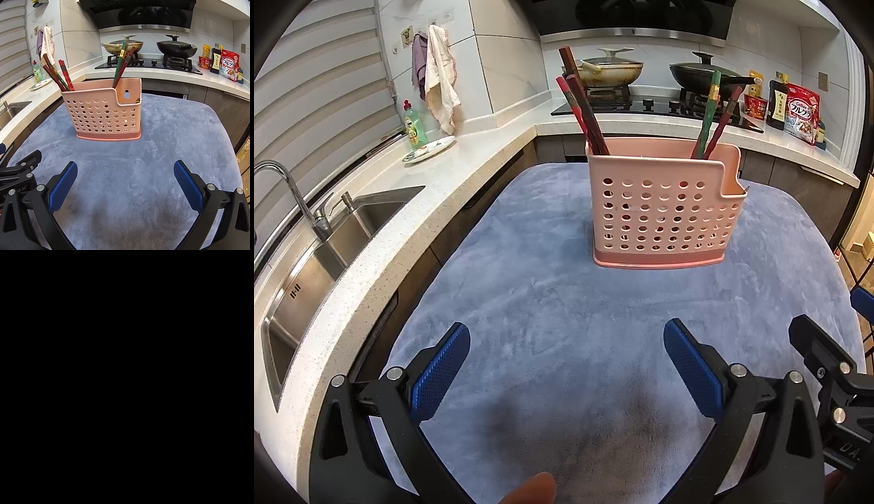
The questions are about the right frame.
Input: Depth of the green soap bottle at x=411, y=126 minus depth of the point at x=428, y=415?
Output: by 62.8 cm
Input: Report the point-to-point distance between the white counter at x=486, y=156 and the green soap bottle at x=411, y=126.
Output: roughly 52.3 cm
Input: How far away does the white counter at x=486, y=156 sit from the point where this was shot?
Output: I'd say 50.3 cm.
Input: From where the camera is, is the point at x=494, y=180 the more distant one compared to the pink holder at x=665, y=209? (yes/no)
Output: yes
